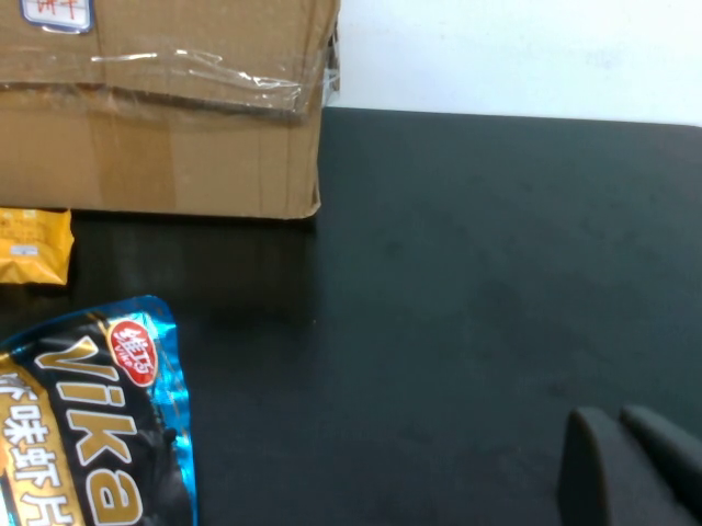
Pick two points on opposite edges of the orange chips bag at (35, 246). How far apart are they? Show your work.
Physical span ≈ 4.6 cm
Opposite edges: (35, 281), (37, 210)
Span in pixels = √((37 - 35)² + (281 - 210)²) = 71 px
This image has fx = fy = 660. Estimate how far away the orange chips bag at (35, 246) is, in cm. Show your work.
Depth = focal length · physical span / span in pixels = 660 · 4.6 / 71 = 42.8 cm
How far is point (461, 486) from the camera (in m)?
0.365
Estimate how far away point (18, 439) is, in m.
0.303
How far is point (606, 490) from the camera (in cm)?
9.0
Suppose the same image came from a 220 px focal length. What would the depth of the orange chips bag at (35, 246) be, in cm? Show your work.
Depth = focal length · physical span / span in pixels = 220 · 4.6 / 71 = 14.3 cm
